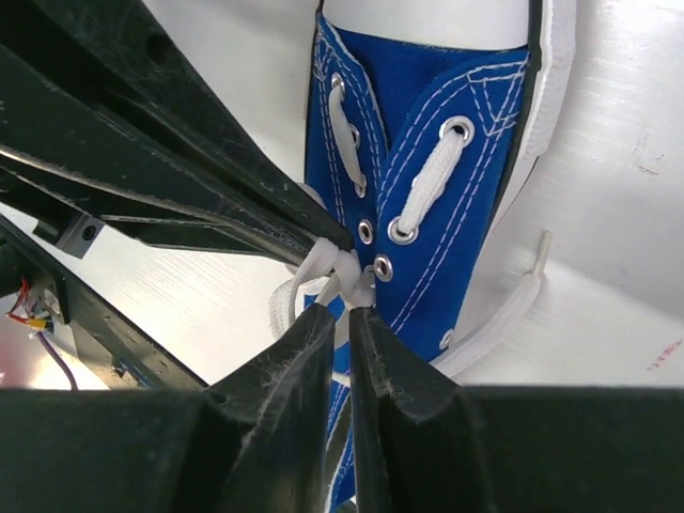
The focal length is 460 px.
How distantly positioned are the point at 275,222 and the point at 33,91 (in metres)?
0.066

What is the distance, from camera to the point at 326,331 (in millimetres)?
124

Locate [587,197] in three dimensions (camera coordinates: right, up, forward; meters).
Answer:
(0.084, 0.020, 0.155)

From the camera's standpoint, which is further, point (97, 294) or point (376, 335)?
point (97, 294)

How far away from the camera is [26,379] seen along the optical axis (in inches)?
29.88

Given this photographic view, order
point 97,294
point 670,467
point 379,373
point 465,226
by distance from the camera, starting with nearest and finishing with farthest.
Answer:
point 670,467 → point 379,373 → point 465,226 → point 97,294

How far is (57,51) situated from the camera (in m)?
0.108

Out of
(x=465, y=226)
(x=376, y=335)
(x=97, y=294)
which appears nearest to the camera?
(x=376, y=335)

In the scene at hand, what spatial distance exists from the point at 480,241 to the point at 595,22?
0.074 meters

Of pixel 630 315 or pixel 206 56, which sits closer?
pixel 630 315

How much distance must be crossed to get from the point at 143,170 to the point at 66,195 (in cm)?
3.5

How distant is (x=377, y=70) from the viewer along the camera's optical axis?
0.468ft

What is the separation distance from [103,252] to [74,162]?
1.085 ft

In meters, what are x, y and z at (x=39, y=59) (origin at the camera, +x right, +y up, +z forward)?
(-0.070, 0.045, 0.106)

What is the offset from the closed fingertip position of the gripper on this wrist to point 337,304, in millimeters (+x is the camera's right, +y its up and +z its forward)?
(-1, 1, 12)

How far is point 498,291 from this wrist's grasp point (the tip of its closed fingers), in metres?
0.076

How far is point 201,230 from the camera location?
163mm

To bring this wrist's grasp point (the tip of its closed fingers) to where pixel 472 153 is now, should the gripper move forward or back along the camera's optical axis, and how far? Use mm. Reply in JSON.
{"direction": "back", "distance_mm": 19}

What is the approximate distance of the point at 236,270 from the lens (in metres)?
0.295

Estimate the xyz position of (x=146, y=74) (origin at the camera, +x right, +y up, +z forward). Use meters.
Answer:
(-0.049, 0.046, 0.115)

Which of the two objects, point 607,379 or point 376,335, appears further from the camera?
point 607,379

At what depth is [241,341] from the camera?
12.70 inches

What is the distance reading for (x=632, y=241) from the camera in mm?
152

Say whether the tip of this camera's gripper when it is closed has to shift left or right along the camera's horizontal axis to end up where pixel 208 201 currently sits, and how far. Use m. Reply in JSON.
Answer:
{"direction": "left", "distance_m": 0.036}

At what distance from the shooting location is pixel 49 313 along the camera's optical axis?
53.4 centimetres

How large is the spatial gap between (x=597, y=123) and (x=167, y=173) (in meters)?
0.132
